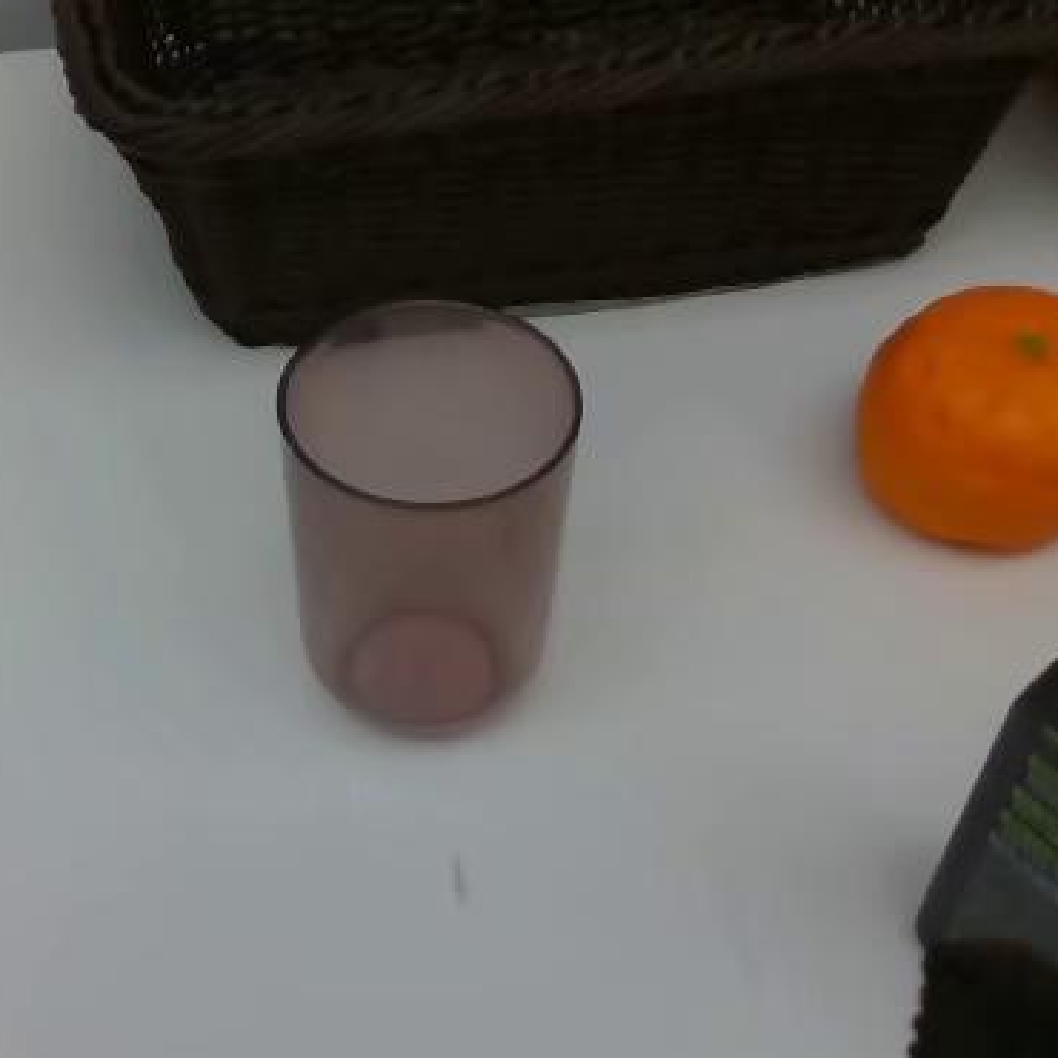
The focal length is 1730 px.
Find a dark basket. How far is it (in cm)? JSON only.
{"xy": [373, 92], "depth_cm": 46.6}
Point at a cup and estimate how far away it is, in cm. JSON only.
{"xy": [430, 416], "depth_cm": 42.8}
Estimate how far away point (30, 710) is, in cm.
46.7
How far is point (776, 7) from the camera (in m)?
0.657
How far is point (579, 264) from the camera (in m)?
0.543
